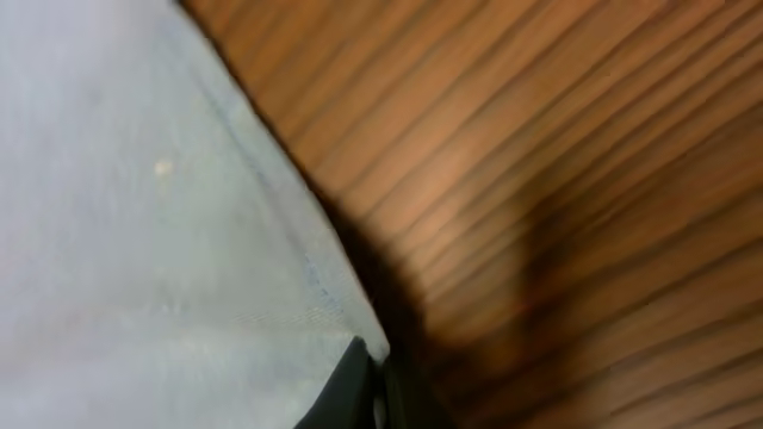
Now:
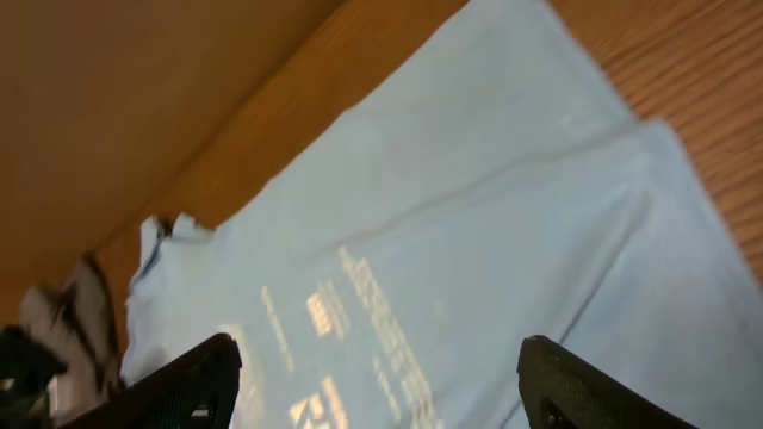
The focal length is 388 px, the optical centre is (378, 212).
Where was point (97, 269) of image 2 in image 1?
out of view
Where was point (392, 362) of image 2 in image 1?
out of view
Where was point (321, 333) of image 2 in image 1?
out of view
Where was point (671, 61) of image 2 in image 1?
out of view
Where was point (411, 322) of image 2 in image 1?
out of view
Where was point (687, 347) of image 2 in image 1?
out of view
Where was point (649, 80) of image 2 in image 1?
out of view
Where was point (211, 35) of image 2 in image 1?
out of view
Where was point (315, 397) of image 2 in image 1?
out of view
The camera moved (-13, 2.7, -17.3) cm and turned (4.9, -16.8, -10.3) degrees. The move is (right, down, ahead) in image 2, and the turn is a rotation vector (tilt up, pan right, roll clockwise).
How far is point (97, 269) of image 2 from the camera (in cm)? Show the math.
Match in image 1: out of view, so can't triangulate
Estimated depth ≈ 66.9 cm
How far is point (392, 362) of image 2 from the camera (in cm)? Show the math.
Match in image 1: out of view, so can't triangulate
Estimated depth ≈ 34.1 cm
